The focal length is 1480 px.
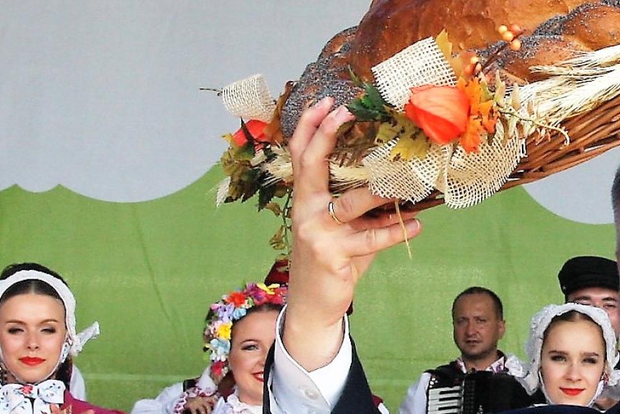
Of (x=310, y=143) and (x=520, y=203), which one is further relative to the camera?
(x=520, y=203)

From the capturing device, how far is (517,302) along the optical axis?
6.43 metres

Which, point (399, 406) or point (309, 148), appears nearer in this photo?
point (309, 148)

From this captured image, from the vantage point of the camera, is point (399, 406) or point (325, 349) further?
point (399, 406)

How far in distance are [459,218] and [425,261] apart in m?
0.24

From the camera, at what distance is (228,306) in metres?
4.78

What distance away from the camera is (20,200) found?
633 centimetres

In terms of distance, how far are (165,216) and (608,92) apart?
5.18 meters

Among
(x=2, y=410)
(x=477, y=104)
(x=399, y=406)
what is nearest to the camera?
(x=477, y=104)

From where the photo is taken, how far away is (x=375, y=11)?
1547 millimetres

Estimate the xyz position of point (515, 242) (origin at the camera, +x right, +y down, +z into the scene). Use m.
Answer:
(0.90, 0.16, 6.45)

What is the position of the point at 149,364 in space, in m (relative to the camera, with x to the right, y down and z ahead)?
(-0.68, 0.67, 6.32)

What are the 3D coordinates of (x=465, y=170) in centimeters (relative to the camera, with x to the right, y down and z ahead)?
(14, -3, 132)

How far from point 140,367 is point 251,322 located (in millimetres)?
1791

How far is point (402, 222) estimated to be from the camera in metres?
1.41

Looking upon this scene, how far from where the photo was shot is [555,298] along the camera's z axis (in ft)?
21.1

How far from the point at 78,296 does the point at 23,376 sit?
1.83 m

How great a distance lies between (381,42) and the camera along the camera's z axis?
1.47 meters

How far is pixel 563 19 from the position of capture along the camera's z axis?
1360 mm

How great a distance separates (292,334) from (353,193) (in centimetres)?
19

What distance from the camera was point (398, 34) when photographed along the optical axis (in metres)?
1.45

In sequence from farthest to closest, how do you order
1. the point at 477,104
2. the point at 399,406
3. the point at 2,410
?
the point at 399,406 → the point at 2,410 → the point at 477,104

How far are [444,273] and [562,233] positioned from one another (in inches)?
21.7
